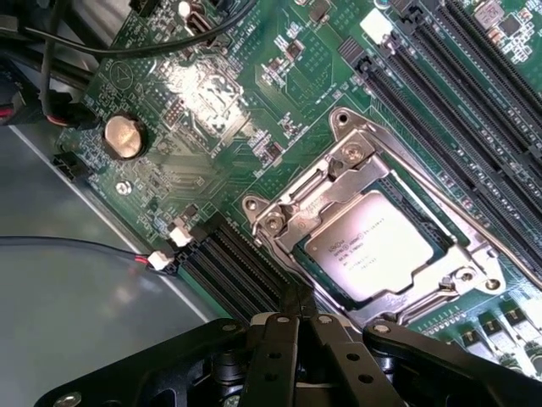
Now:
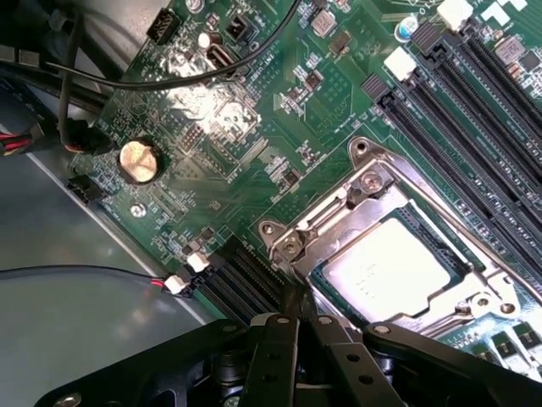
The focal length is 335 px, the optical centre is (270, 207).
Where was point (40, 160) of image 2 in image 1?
[24, 135]
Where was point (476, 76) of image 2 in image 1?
[456, 43]
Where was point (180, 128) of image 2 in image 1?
[164, 102]
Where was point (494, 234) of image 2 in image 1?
[477, 207]
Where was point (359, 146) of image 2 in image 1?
[341, 117]
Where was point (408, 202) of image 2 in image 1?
[389, 173]
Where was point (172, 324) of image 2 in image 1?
[155, 301]
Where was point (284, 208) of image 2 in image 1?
[268, 182]
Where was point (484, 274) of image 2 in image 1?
[469, 248]
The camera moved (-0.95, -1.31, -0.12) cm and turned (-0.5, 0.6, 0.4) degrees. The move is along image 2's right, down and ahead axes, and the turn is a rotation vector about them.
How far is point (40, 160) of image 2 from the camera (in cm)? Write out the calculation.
Match in image 1: (24, 135)
Lens distortion: small
With the camera's turn undone = (24, 135) rotated by (0.5, -0.6, -0.4) degrees = (18, 133)
Shift in y = 133 − 160 = -27 px
Pixels from centre = 133 − 207 = -74 px
Depth = (focal length × move down − pixels from centre × move ahead) ÷ shift = (335 × (-1.31) − (-74) × (-0.12)) ÷ (-27) = (-438.85 − 8.88) ÷ (-27) = -447.73 ÷ (-27) = 16.6 cm
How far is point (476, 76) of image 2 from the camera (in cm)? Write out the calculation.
Match in image 1: (456, 43)
Lens distortion: small
With the camera's turn undone = (456, 43) rotated by (0.5, -0.6, -0.4) degrees = (451, 39)
Shift in y = 39 − 76 = -37 px
Pixels from centre = 39 − 207 = -168 px
Depth = (focal length × move down − pixels from centre × move ahead) ÷ shift = (335 × (-1.31) − (-168) × (-0.12)) ÷ (-37) = (-438.85 − 20.16) ÷ (-37) = -459.01 ÷ (-37) = 12.4 cm
